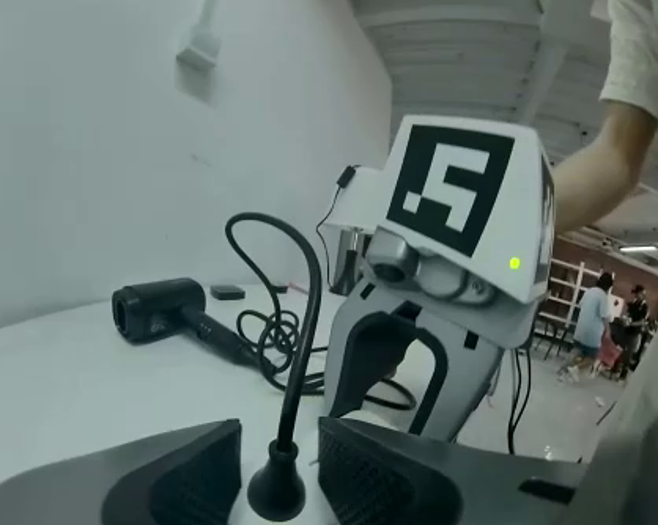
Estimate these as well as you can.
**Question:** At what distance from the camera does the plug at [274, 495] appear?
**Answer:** Around 2.9 inches.

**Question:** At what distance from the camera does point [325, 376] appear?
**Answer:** Around 6.7 inches.

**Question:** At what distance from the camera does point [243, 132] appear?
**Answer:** Around 23.4 inches.

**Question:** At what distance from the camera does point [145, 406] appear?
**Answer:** Around 5.4 inches.

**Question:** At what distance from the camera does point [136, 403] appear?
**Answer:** Around 5.3 inches.

